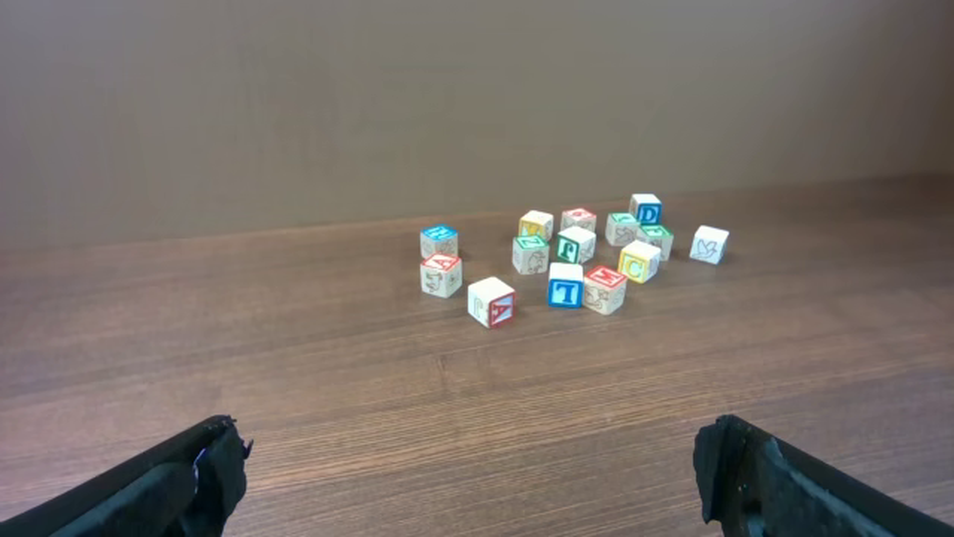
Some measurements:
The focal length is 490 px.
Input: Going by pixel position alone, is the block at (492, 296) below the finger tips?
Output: No.
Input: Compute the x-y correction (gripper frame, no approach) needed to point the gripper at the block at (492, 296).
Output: It's 0.011 meters to the right and 0.127 meters down in the gripper's frame.
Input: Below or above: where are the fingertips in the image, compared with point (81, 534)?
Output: In the image, the fingertips are above point (81, 534).
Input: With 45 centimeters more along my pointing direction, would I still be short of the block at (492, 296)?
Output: No
